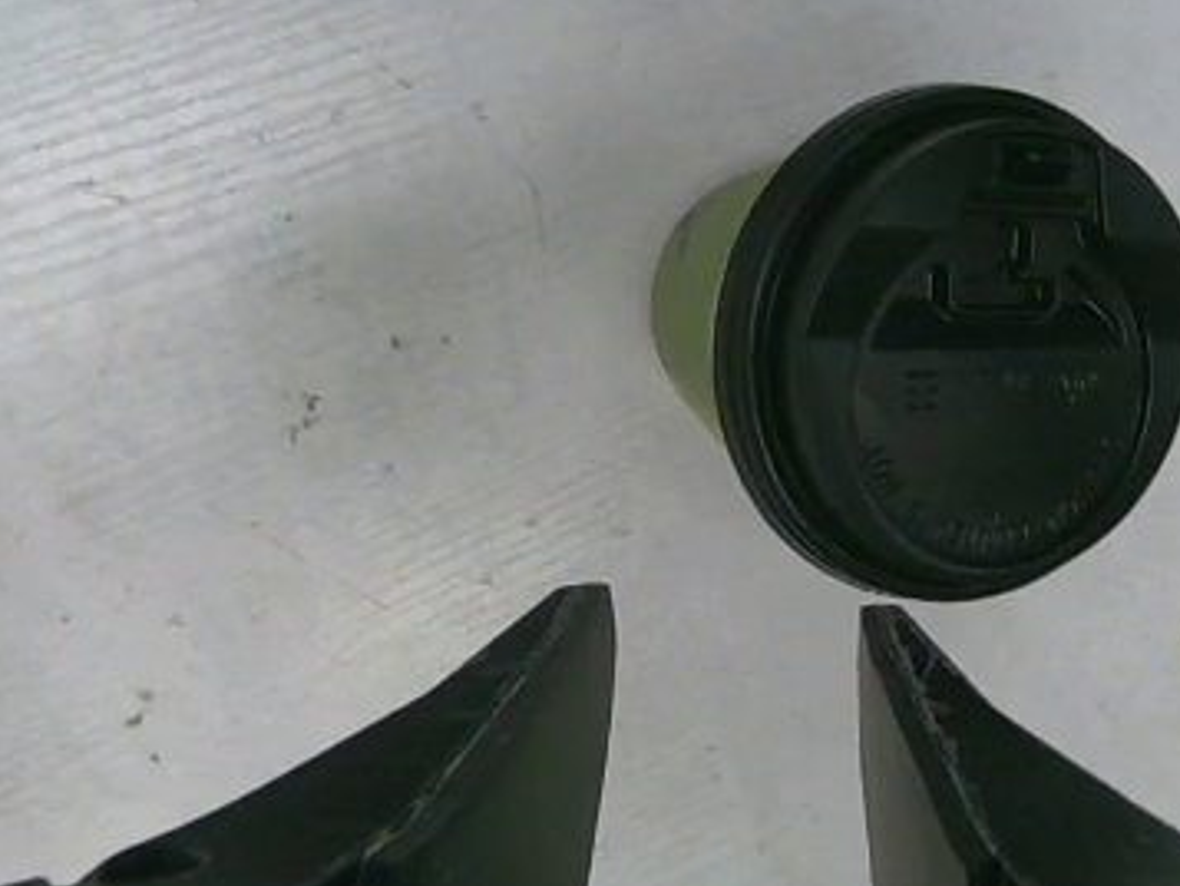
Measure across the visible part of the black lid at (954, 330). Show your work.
Physical size ≈ 8.6 cm
Opposite edges: (928, 595), (979, 88)
Apparent size = √((979 − 928)² + (595 − 88)²) = 510 px
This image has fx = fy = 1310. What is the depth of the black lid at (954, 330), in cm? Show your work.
Distance from the camera = focal length × physical size / apparent size = 1310 × 8.6 / 510 = 22.1 cm
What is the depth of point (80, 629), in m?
0.295
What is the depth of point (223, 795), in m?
0.313
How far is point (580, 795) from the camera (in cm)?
12.8
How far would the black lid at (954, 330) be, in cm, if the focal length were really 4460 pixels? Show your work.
Distance from the camera = focal length × physical size / apparent size = 4460 × 8.6 / 510 = 75.2 cm
